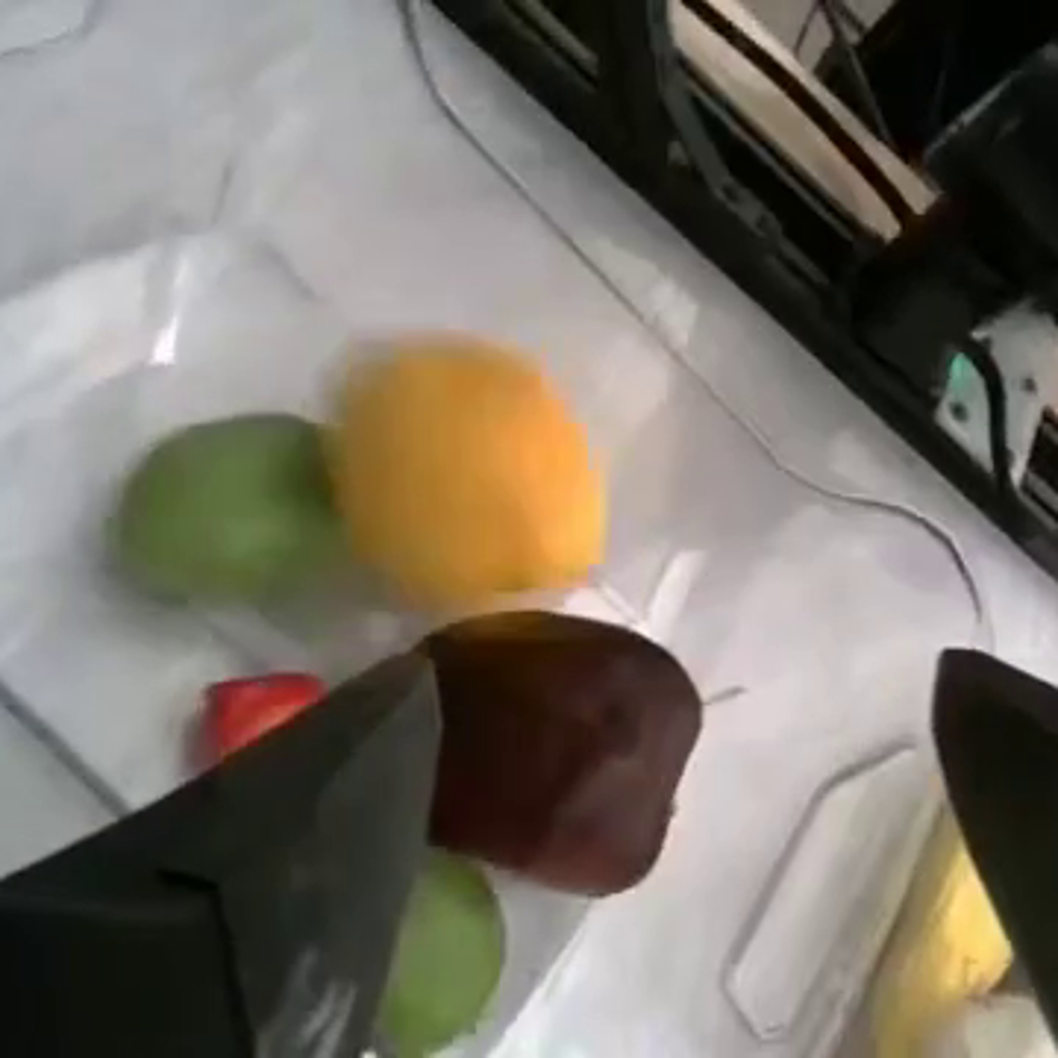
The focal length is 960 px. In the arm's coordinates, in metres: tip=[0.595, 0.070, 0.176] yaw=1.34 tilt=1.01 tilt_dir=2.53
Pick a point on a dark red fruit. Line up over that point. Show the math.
Dark red fruit: pixel (565, 750)
Going straight down, the gripper lands at: (288, 914)
Gap right in the picture ≈ 0.036 m
Gap up in the picture ≈ 0.027 m
Picture right, in the arm's axes = (cos(yaw), sin(yaw)) = (cos(1.34), sin(1.34)) = (0.229, 0.973)
Picture up, in the arm's axes = (-sin(yaw), cos(yaw)) = (-0.973, 0.229)
Move = gap right × picture right + gap up × picture up = 0.036 × (0.229, 0.973) + 0.027 × (-0.973, 0.229) = (-0.018, 0.041) m
New position = tip + move = (0.595, 0.070) + (-0.018, 0.041) = (0.577, 0.111) m
Distance to move = √((-0.018)² + 0.041²) = 0.045 m
Lined up to begin with (within 0.02 m)? 0.045 ≥ 0.02, so no
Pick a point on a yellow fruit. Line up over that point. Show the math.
Yellow fruit: pixel (471, 471)
Going straight down, the gripper lands at: (288, 914)
Gap right in the picture ≈ 0.016 m
Gap up in the picture ≈ 0.103 m
Picture right, in the arm's axes = (cos(yaw), sin(yaw)) = (cos(1.34), sin(1.34)) = (0.229, 0.973)
Picture up, in the arm's axes = (-sin(yaw), cos(yaw)) = (-0.973, 0.229)
Move = gap right × picture right + gap up × picture up = 0.016 × (0.229, 0.973) + 0.103 × (-0.973, 0.229) = (-0.097, 0.039) m
New position = tip + move = (0.595, 0.070) + (-0.097, 0.039) = (0.498, 0.109) m
Distance to move = √((-0.097)² + 0.039²) = 0.105 m
Lined up to begin with (within 0.02 m)? 0.105 ≥ 0.02, so no
